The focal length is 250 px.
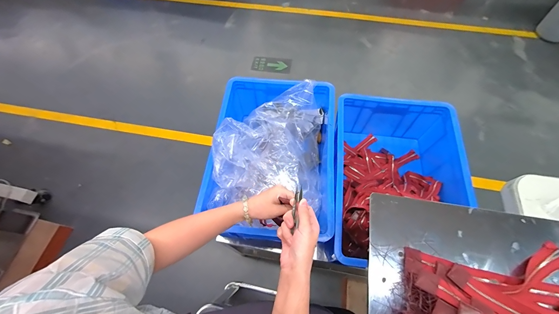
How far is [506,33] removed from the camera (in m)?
1.89

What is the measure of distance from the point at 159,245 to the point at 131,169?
4.368 ft

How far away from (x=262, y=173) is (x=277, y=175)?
54mm

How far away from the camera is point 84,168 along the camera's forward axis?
1.54m

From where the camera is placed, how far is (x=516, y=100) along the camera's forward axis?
167.9cm

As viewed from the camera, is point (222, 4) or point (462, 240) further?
point (222, 4)

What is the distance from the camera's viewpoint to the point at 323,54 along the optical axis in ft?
6.15

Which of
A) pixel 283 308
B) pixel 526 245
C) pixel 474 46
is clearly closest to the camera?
pixel 283 308

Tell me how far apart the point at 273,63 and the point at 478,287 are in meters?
1.73

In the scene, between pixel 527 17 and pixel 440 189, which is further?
pixel 527 17

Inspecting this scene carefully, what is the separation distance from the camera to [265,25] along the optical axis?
6.565 feet

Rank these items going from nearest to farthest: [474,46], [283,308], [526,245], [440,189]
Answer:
[283,308]
[526,245]
[440,189]
[474,46]

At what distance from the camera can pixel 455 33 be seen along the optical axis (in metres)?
1.97

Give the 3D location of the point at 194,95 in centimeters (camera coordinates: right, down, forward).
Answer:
(-70.9, -51.3, 205.0)

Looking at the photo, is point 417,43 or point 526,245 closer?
point 526,245

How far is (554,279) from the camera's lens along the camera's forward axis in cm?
39.4

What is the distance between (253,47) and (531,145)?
1.95 m

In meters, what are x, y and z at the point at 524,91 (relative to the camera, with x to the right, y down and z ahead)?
(1.704, -0.455, 1.710)

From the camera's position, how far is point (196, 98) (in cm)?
204.8

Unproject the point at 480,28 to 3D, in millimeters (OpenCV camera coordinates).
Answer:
(1591, -1018, 1941)

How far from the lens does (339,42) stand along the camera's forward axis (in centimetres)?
188.2

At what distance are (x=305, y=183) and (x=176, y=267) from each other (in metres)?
0.87

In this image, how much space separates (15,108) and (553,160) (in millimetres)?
3375
